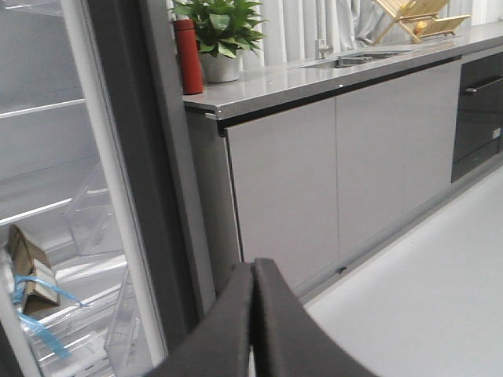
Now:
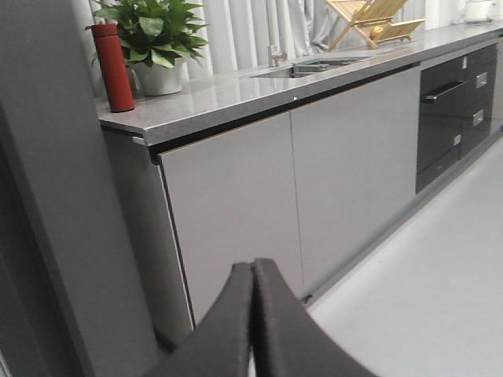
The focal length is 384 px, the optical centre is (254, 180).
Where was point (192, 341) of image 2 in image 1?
on the gripper
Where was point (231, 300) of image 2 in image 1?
on the gripper
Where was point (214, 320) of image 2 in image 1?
on the gripper
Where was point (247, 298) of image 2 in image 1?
on the gripper
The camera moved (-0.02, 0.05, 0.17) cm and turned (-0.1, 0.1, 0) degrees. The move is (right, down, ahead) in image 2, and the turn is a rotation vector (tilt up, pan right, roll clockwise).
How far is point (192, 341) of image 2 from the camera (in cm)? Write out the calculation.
Same point in image 1: it moves with the camera, so can't triangulate
Depth ~ 7.5 cm
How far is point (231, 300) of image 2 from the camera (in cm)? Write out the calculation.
Same point in image 1: it moves with the camera, so can't triangulate
Depth ~ 8.8 cm
